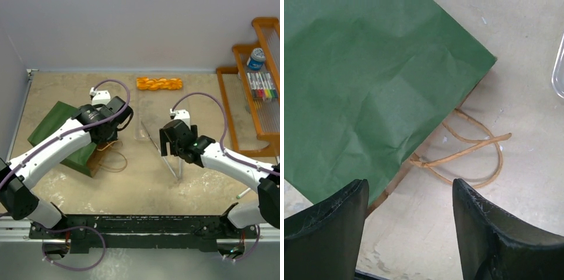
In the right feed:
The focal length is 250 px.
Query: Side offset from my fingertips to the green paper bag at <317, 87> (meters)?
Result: 0.083 meters to the left to line up with the green paper bag at <317, 87>.
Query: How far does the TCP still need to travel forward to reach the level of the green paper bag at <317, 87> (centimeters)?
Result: About 9.8 centimeters along the axis.
